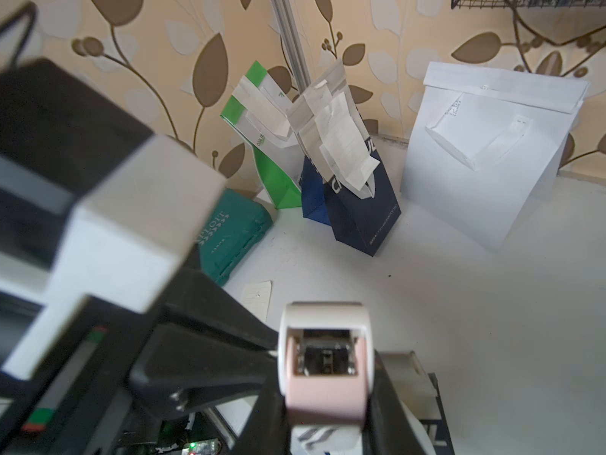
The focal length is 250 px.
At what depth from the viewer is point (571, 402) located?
30.9cm

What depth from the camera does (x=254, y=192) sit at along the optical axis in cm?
82.2

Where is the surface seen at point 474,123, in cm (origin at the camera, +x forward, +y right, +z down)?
(39.4, 28.2, -15.9)

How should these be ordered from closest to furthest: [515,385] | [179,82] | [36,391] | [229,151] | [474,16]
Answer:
[36,391] → [515,385] → [474,16] → [179,82] → [229,151]

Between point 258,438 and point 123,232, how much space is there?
5.5cm

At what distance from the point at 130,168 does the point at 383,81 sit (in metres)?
0.697

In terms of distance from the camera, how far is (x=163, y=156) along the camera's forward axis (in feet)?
0.230

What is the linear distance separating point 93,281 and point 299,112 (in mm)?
377

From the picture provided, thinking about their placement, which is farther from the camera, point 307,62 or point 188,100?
point 307,62

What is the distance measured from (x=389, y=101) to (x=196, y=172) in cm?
70.2

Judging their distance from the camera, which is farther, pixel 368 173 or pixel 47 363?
pixel 368 173

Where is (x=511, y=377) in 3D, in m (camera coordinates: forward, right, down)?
(0.343, 0.296, 0.198)

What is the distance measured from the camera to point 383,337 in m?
0.426

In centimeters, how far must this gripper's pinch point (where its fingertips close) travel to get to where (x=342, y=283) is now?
41.8

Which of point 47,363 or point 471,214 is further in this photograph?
point 471,214

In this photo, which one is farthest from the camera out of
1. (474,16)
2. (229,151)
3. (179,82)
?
(229,151)

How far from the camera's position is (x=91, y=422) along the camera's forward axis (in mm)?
95

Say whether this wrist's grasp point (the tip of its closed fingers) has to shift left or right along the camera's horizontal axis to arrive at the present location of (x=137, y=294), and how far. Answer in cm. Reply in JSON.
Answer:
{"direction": "left", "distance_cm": 5.0}

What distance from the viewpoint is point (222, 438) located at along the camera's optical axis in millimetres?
419

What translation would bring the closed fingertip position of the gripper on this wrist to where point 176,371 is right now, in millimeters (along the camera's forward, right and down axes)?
(15, -60, 6)

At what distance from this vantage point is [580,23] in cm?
35.8

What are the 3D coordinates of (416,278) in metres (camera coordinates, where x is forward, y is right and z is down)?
(0.463, 0.214, 0.088)

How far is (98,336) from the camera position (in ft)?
0.360

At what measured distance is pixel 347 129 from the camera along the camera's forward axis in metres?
0.411

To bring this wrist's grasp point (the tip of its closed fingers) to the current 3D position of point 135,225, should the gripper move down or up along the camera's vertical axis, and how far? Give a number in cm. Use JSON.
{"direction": "up", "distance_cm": 4.9}

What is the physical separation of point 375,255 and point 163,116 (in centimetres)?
53.0

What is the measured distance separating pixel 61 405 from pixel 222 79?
2.203 feet
